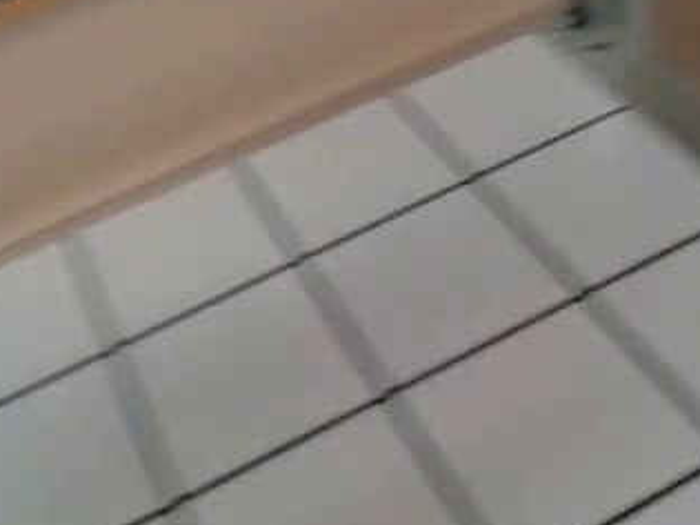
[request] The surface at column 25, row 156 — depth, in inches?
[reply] Roughly 19.4 inches.
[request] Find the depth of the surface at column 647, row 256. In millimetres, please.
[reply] About 401 millimetres.
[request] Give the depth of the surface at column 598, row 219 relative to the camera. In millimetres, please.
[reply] Around 425 millimetres.
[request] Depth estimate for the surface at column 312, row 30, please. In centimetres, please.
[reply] The depth is 52.3 centimetres.
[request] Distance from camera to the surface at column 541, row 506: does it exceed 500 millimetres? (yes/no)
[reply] no
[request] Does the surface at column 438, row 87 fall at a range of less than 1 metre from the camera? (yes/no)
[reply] yes
